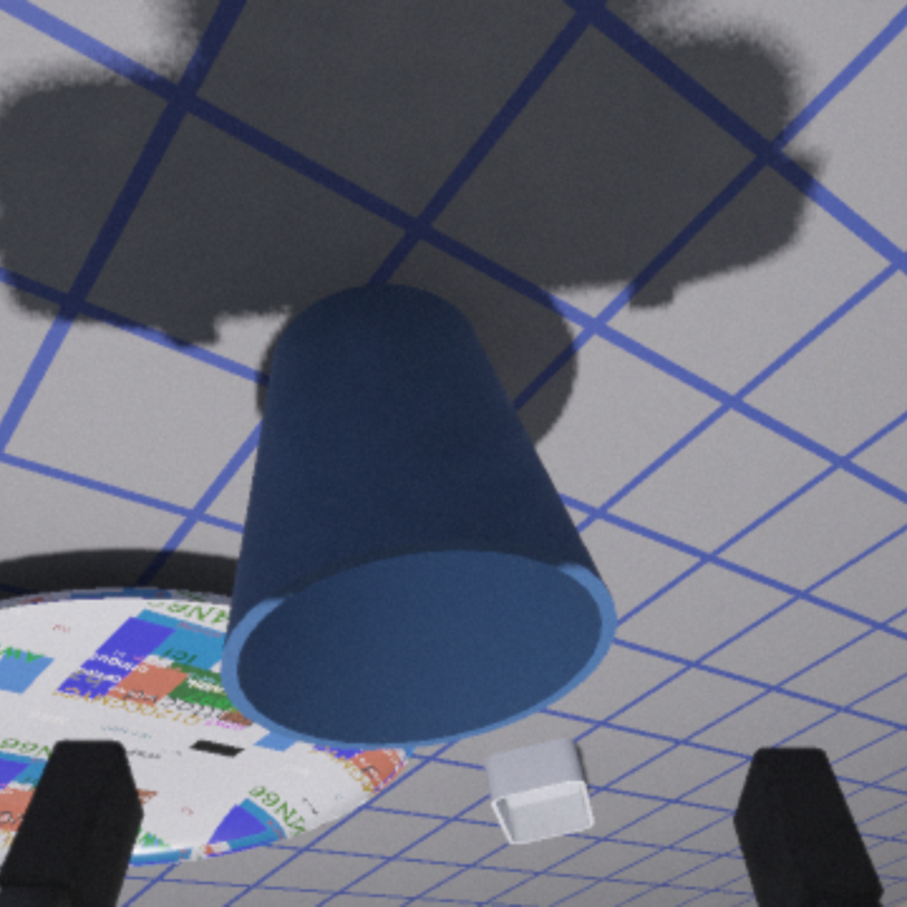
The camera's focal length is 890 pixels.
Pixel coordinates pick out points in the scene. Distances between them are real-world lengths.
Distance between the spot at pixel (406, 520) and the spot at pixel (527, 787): 29.1 centimeters
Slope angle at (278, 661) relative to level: 82 degrees
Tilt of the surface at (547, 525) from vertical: 8 degrees
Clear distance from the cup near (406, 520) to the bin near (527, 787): 21.7 centimeters
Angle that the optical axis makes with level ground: 42 degrees
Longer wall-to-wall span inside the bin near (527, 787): 6.3 centimeters
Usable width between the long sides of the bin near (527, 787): 3.9 centimeters
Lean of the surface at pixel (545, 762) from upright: 0 degrees
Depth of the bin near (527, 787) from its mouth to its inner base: 1.8 centimeters
